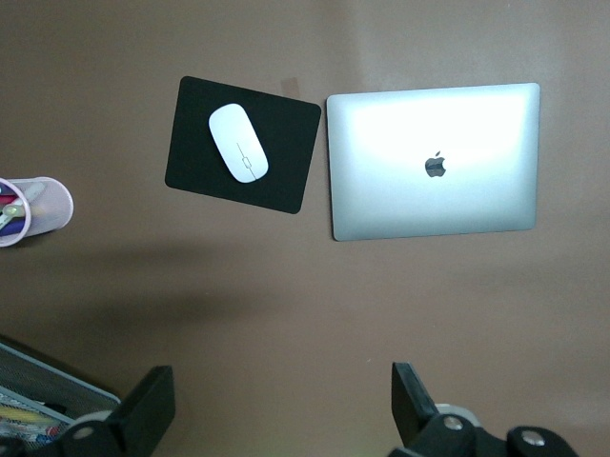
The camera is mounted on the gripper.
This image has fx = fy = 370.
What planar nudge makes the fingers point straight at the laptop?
About 18.6 centimetres right and 13.1 centimetres up.
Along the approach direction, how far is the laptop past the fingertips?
About 38.5 centimetres.
